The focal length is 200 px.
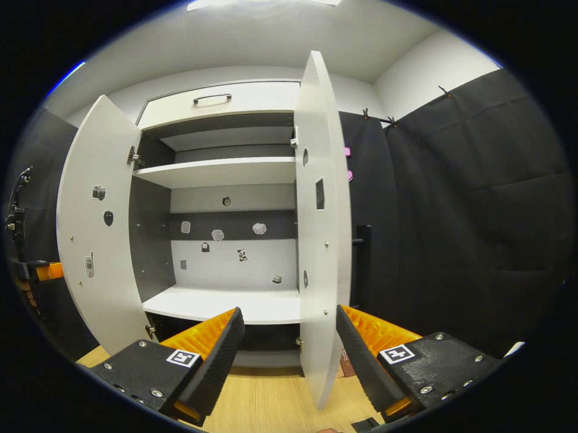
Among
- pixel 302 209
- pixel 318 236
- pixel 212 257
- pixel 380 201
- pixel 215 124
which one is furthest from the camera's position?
pixel 380 201

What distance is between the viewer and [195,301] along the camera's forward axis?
53.6 centimetres

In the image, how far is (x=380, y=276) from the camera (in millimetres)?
986

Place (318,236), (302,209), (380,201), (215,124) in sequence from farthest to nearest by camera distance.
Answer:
(380,201), (215,124), (302,209), (318,236)

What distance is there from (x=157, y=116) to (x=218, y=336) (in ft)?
2.260

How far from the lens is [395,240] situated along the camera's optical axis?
1.021 m

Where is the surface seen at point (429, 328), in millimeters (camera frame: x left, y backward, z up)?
(-776, -666, -683)

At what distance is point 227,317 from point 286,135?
0.676 metres

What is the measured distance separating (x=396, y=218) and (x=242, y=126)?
3.251 ft

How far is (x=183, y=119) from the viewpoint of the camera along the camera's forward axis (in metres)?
0.449

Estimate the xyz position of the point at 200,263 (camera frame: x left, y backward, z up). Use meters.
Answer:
(0.370, -0.721, -0.222)

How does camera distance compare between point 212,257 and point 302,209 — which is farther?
point 212,257

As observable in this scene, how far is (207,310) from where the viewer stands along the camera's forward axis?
483 millimetres

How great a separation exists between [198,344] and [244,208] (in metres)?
0.696

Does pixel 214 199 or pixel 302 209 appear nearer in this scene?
pixel 302 209

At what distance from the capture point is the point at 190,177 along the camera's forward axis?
1.868 ft

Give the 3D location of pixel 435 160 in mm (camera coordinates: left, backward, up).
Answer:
(-795, -788, 350)

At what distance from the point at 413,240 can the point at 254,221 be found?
0.891m

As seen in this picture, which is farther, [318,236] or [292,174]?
[292,174]

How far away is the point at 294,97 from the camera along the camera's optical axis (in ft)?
1.576

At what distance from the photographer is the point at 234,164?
477mm

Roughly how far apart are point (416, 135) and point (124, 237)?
150.6 cm

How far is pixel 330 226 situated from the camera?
207 mm
